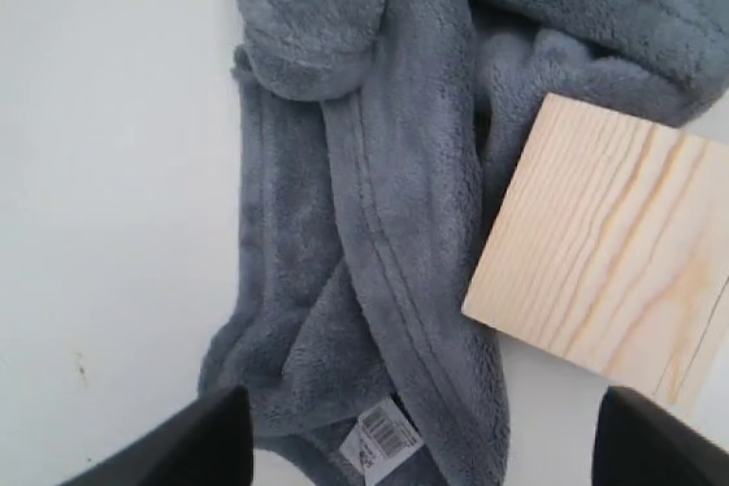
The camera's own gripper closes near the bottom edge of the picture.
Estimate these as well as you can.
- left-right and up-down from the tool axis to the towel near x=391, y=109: Left by 0.4 in, up by 1.9 in.
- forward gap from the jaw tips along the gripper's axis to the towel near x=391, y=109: 6.9 in.
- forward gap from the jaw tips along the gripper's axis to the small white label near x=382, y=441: 6.4 in.
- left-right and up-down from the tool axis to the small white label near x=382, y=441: Left by 0.6 in, down by 4.1 in.
